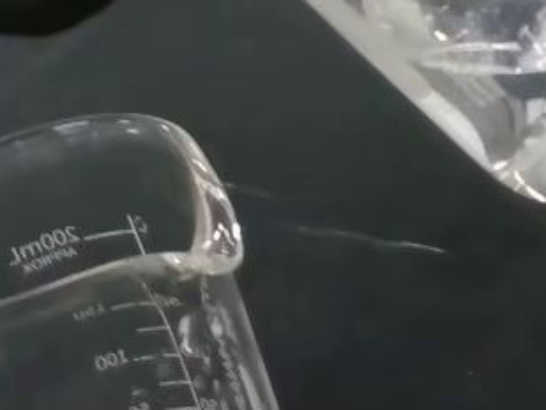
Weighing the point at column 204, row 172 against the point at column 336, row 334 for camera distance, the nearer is the point at column 204, row 172.
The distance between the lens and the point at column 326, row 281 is 329 mm.
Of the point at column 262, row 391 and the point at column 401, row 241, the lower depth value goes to the point at column 262, row 391.
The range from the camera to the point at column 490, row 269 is 312 mm.
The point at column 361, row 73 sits 454 mm from the camera.
